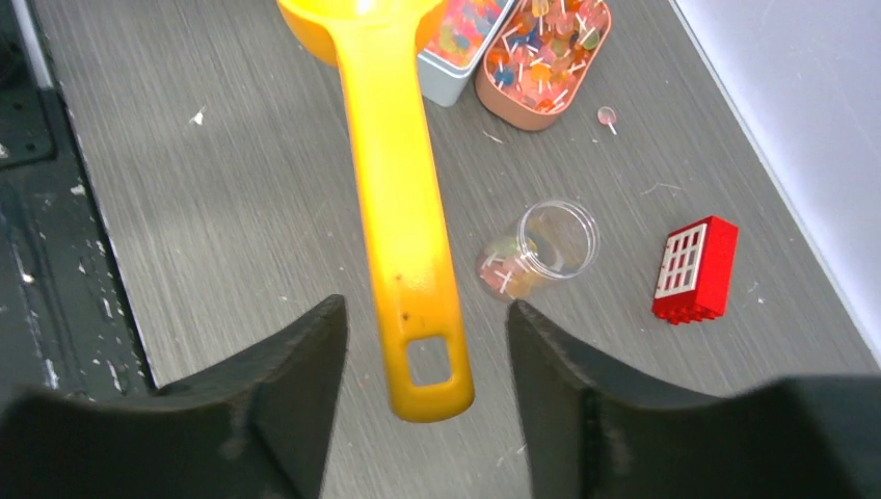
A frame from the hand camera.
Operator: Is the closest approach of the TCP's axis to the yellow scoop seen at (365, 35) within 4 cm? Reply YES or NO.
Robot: NO
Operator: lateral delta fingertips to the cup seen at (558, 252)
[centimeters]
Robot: Right 11 cm
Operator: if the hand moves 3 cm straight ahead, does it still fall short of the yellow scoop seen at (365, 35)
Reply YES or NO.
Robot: YES
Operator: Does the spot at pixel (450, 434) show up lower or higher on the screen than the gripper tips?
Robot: Lower
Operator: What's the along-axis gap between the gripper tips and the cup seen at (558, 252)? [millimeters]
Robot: 163 mm
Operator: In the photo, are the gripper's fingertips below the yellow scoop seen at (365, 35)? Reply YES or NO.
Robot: YES
